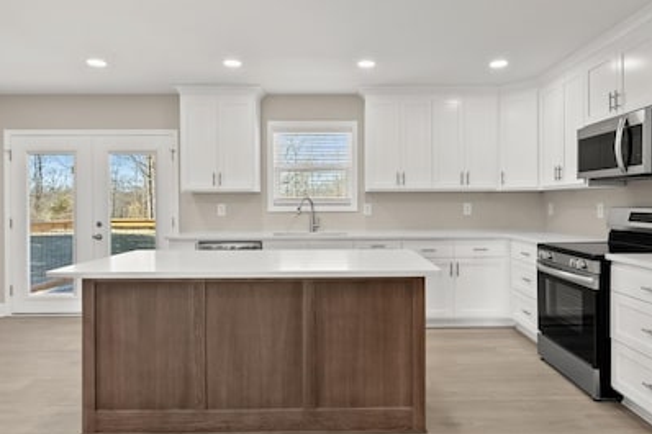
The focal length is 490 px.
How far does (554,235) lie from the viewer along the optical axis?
191 inches

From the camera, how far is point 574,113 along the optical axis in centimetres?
410

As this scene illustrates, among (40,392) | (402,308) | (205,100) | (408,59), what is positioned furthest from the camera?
(205,100)

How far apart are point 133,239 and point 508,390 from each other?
4.18 meters

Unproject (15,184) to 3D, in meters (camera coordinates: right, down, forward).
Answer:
(-3.46, -0.38, 5.67)

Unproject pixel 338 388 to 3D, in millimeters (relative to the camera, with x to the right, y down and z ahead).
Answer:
(74, 943, 2728)

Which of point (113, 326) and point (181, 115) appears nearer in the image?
point (113, 326)

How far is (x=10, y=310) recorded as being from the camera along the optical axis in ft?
18.7

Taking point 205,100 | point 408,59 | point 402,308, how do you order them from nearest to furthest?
point 402,308, point 408,59, point 205,100

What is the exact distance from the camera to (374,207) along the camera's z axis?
5.49m

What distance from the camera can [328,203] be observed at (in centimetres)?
547

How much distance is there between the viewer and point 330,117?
18.0 feet

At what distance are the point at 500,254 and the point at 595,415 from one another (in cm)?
212

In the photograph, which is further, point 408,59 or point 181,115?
point 181,115

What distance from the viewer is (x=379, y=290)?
8.91ft

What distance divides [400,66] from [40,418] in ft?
12.2

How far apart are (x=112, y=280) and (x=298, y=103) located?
3.30m

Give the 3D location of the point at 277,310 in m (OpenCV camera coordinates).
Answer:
(-0.26, 0.51, 2.74)

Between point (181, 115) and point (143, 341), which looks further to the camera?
point (181, 115)

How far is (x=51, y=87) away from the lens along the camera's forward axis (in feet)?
17.4

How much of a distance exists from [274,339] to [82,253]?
373 cm

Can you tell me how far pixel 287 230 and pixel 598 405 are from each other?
3459mm

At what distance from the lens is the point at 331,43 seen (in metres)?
3.74
